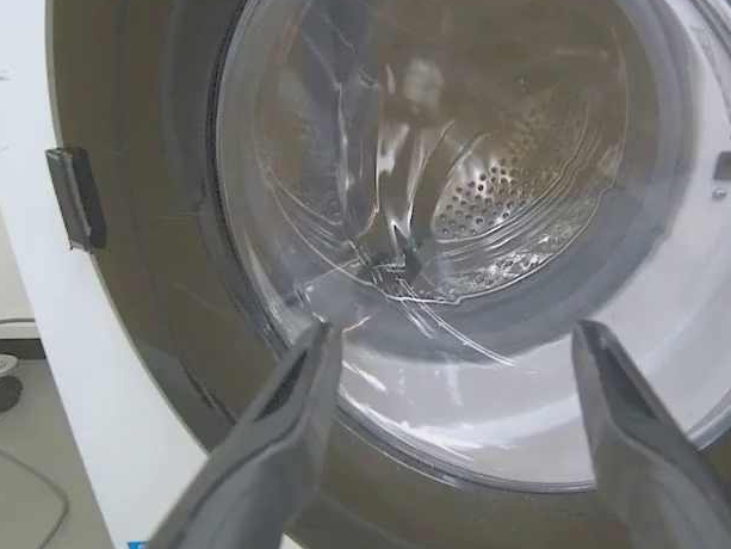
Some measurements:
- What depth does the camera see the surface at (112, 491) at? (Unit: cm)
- 52.5 centimetres from the camera.
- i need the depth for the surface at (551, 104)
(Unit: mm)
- Roughly 407 millimetres.
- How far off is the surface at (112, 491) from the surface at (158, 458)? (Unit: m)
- Close to 0.057 metres.
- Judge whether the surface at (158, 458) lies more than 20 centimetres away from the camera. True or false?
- true
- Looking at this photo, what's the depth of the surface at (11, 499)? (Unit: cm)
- 81.4 centimetres from the camera.
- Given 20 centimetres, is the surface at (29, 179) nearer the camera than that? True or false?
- false
